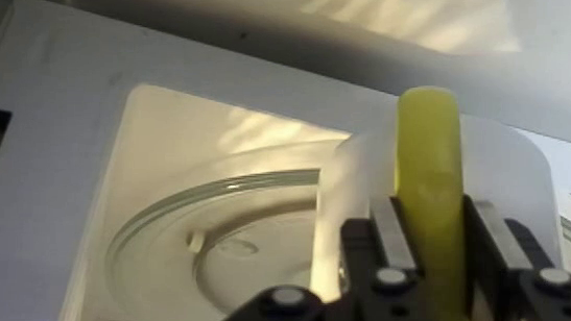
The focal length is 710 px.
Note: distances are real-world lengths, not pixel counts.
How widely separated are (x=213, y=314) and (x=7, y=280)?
23.0cm

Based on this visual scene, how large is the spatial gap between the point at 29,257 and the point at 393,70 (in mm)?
170

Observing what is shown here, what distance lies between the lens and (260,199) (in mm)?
324

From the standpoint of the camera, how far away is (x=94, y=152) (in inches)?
9.72

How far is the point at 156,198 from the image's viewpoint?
1.069ft

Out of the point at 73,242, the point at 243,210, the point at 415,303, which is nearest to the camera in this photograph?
the point at 415,303

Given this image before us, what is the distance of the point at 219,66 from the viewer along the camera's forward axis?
0.28 metres

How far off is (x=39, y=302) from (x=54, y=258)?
0.048 ft

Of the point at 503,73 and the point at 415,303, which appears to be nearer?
the point at 415,303

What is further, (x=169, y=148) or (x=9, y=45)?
(x=169, y=148)

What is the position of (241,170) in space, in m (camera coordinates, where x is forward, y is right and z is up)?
(0.298, -0.018, -0.004)

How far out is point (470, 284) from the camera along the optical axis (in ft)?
0.53

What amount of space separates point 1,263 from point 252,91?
0.11 metres

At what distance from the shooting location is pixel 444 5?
0.915ft

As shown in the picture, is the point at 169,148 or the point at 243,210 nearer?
the point at 169,148

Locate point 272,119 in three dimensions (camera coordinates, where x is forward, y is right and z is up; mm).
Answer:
(279, -5, 16)

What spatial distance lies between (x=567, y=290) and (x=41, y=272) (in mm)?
157

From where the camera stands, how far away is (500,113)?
327 millimetres

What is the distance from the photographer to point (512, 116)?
1.081 feet

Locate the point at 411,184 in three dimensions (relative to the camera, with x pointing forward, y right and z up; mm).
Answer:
(169, 30, -6)

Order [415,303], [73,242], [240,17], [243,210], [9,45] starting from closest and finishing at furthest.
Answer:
[415,303], [73,242], [9,45], [240,17], [243,210]

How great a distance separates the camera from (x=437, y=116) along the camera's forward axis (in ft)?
0.58

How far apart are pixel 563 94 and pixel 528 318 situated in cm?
21.4
